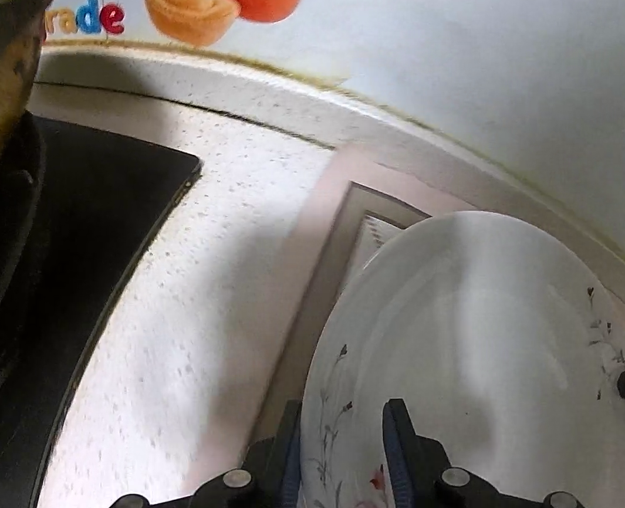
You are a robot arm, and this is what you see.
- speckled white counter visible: Yes
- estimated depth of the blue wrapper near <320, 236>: Not in view
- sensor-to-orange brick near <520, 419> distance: Not visible
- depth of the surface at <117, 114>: 28.0 cm
